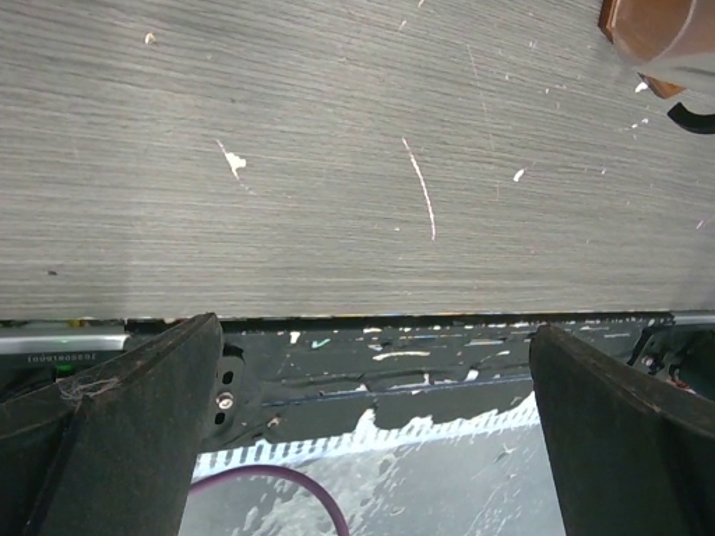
Query: What distance is pixel (x=49, y=2) from the camera at? In cm, please. Digits only.
Result: 22.1
Query: Is pixel (x=349, y=78) less than 57 cm out from the lens?
Result: Yes.
Query: Which of pixel (x=559, y=169) and pixel (x=3, y=182) is at the front, depth-wise?
Result: pixel (x=3, y=182)
